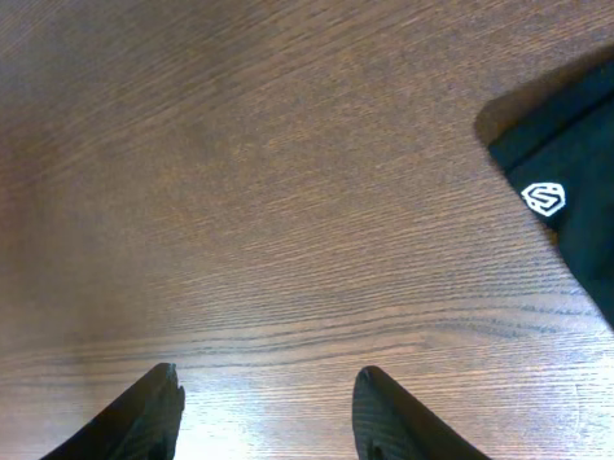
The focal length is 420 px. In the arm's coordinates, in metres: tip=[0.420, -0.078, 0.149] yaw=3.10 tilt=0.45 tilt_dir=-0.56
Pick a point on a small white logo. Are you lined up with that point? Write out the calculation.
Small white logo: pixel (544, 195)
Where the gripper would land: (375, 240)
Gap right in the image: about 0.076 m
Gap up in the image: about 0.031 m
Image right, in the arm's axes = (cos(yaw), sin(yaw)) = (cos(3.10), sin(3.10)) = (-0.999, 0.042)
Image up, in the arm's axes = (-sin(yaw), cos(yaw)) = (-0.042, -0.999)
Move = gap right * image right + gap up * image up = 0.076 * (-0.999, 0.042) + 0.031 * (-0.042, -0.999) = (-0.077, -0.028) m
New position = tip + move = (0.420, -0.078) + (-0.077, -0.028) = (0.343, -0.106) m
Length of the move = sqrt((-0.077)^2 + (-0.028)^2) = 0.082 m
Lined up (within 0.02 m)? 0.082 >= 0.02, so no
